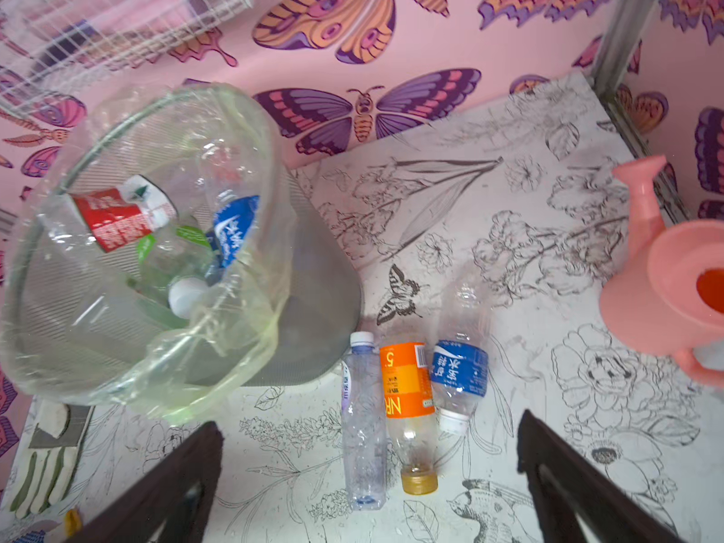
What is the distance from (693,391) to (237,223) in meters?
0.486

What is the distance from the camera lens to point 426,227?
1.583 feet

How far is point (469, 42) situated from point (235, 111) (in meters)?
0.372

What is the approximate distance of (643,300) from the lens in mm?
280

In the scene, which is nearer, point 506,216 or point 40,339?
point 40,339

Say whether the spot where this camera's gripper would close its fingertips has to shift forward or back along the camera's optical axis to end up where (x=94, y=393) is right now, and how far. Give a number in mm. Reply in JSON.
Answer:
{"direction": "forward", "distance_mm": 94}

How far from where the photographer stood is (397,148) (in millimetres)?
557

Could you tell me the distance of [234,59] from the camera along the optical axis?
44.9cm

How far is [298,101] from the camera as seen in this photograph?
1.673ft

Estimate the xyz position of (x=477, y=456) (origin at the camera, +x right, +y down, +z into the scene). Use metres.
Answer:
(0.136, 0.202, 0.359)

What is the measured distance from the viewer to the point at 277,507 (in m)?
0.409

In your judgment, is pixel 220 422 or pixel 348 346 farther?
pixel 220 422

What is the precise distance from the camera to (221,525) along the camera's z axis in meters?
0.423

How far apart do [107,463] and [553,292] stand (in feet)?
2.384

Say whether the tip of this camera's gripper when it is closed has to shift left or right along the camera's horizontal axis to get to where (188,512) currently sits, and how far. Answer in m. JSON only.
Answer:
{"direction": "left", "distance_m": 0.050}

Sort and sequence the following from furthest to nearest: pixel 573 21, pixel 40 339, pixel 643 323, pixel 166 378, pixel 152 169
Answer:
1. pixel 573 21
2. pixel 152 169
3. pixel 643 323
4. pixel 40 339
5. pixel 166 378

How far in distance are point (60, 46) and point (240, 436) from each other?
0.465m

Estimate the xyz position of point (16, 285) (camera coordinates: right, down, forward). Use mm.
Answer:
(-298, 11, 272)

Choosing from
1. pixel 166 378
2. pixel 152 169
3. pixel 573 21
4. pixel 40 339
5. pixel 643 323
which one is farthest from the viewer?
pixel 573 21

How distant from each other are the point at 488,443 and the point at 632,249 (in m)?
0.259

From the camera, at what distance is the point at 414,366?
1.180ft

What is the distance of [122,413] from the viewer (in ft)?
1.774

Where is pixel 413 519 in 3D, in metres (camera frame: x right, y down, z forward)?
(0.061, 0.267, 0.357)

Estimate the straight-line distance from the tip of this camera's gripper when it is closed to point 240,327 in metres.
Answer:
0.143

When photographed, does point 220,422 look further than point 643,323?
Yes

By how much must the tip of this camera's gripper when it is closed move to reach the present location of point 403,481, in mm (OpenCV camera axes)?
(44, 169, 247)

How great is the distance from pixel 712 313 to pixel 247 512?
0.544m
